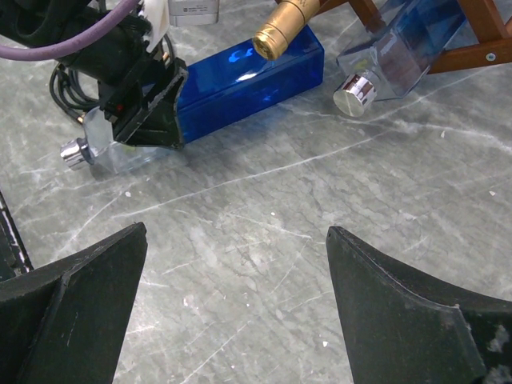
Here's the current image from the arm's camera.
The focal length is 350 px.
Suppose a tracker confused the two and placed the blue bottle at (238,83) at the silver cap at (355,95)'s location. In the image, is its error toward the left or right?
Right.

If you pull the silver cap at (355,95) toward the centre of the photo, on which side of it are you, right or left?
Left.

